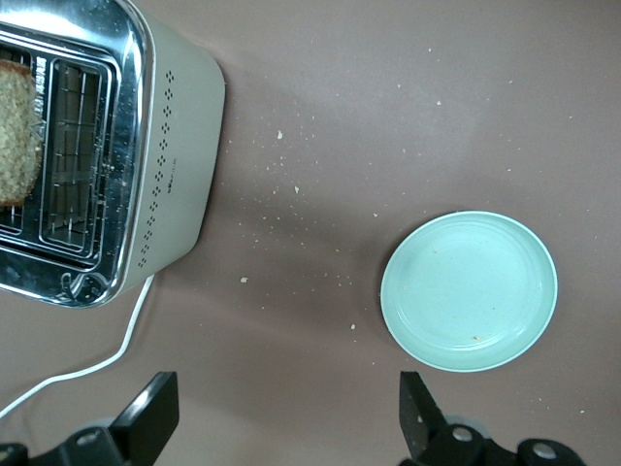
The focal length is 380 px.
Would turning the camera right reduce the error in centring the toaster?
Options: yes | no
no

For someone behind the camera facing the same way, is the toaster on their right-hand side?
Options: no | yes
no

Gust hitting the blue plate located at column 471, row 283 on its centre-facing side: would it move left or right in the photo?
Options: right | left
right

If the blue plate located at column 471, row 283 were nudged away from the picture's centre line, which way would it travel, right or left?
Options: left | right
right

